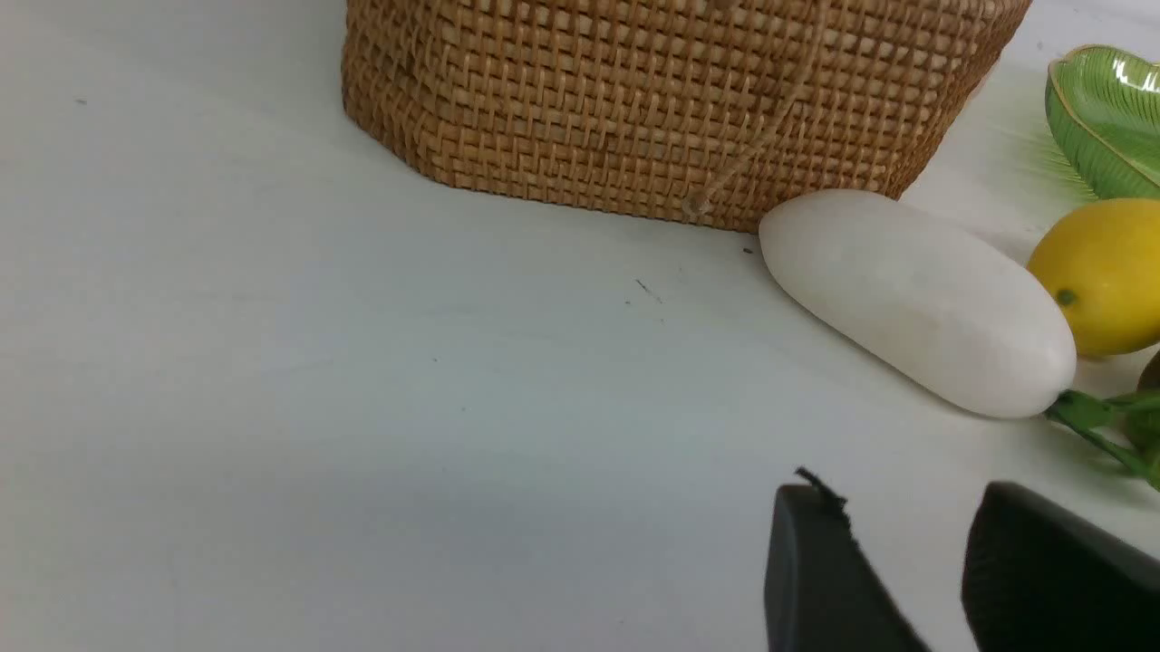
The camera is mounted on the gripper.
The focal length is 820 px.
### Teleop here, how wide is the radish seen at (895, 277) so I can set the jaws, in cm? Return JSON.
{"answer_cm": 5.5}

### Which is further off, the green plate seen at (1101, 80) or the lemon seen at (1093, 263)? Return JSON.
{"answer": "green plate"}

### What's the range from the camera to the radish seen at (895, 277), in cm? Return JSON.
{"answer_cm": 29.8}

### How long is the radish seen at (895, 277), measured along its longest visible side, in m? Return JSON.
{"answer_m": 0.123}

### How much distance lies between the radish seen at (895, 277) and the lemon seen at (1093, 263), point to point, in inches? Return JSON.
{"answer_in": 3.6}

